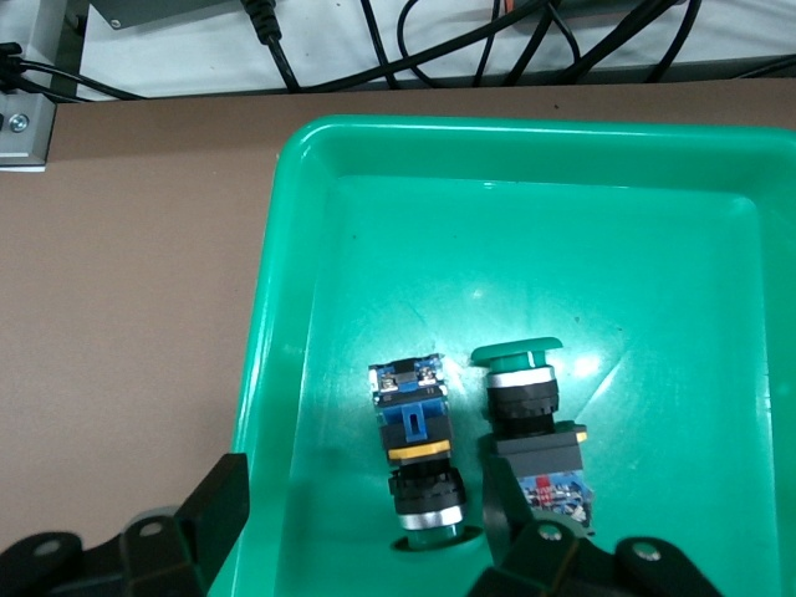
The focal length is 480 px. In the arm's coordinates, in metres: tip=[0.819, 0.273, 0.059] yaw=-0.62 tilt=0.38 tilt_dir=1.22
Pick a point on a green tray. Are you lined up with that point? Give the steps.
Green tray: at (637, 243)
Where the gripper would land: (391, 462)
Error right in the image ≈ 0.122 m
Error up in the image ≈ 0.099 m
Image right, in the arm's axes = (cos(yaw), sin(yaw)) = (cos(-0.62), sin(-0.62)) = (0.814, -0.581)
Image up, in the arm's axes = (-sin(yaw), cos(yaw)) = (0.581, 0.814)
Move = error right × image right + error up × image up = 0.122 × (0.814, -0.581) + 0.099 × (0.581, 0.814) = (0.157, 0.010) m
Goal = tip + move = (0.819, 0.273) + (0.157, 0.010) = (0.976, 0.283) m
Distance to move = √(0.157² + 0.010²) = 0.157 m
Lined up (within 0.02 m)? 0.157 ≥ 0.02, so no
